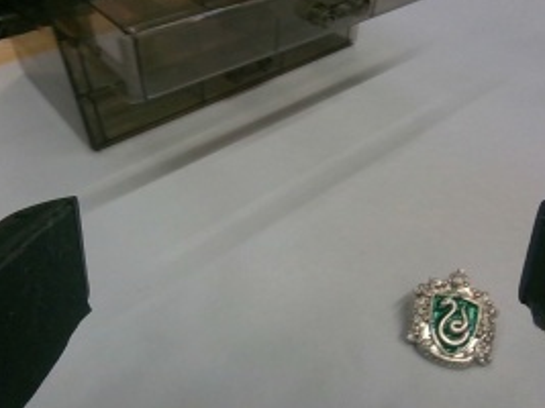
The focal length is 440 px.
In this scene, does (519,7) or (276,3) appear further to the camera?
(519,7)

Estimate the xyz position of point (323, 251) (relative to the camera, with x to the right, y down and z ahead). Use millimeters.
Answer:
(25, 23, 218)

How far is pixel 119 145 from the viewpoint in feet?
0.895

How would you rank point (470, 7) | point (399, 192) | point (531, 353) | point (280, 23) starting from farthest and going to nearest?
point (470, 7), point (399, 192), point (280, 23), point (531, 353)

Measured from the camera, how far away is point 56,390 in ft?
0.549

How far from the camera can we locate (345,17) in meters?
0.232

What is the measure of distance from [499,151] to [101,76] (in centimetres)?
24.1

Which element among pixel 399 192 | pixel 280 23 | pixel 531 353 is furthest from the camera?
pixel 399 192

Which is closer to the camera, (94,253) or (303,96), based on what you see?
(94,253)

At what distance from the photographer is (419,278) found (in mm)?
208

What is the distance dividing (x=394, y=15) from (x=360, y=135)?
7.90 inches

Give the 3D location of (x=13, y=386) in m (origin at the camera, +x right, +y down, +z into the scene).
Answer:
(-0.039, 0.028, 0.066)

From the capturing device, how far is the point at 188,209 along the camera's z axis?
237mm

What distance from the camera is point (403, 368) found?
17.7 centimetres

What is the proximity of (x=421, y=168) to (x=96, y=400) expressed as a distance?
0.206 meters

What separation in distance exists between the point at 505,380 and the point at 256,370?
9.7 centimetres

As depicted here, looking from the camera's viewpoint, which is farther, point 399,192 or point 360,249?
point 399,192

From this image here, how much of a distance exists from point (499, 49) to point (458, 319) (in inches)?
11.20

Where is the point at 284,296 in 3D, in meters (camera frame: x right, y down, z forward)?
(0.005, 0.041, 0.199)

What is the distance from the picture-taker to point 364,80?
1.098 feet

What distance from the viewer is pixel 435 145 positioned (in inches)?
11.01

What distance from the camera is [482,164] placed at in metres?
0.268

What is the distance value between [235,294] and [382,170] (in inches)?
4.68
